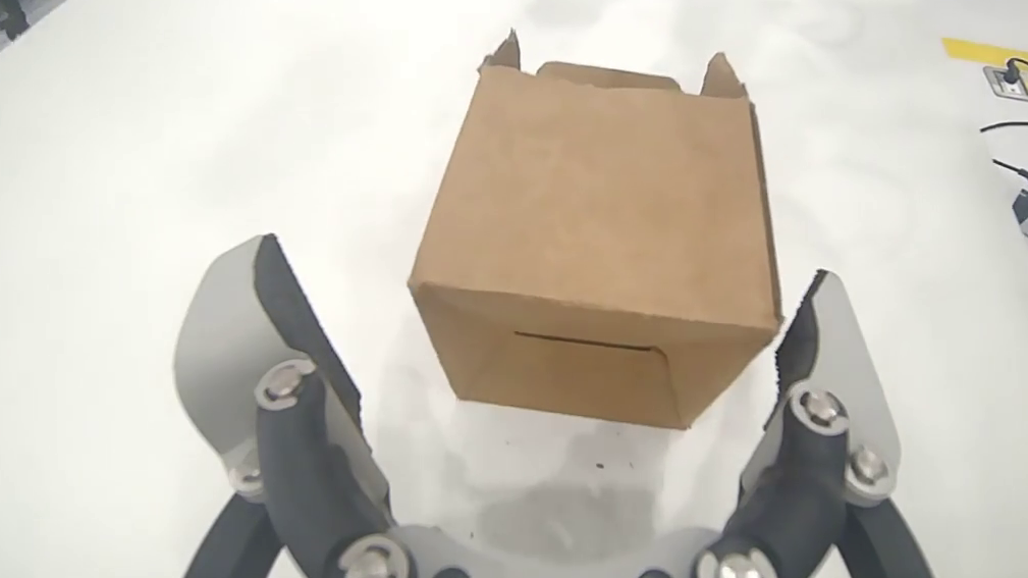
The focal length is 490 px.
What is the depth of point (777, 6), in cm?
32.9
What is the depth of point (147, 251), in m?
0.201
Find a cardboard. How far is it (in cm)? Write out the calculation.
Location: (594, 269)
Edge pixels: (431, 213), (772, 249)
Span in the image = √((772 - 431)² + (249 - 213)²) = 343 px
True span ≈ 7.9 cm
Depth = focal length · true span / span in the image = 490 · 7.9 / 343 = 11.3 cm
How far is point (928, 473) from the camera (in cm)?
16.0
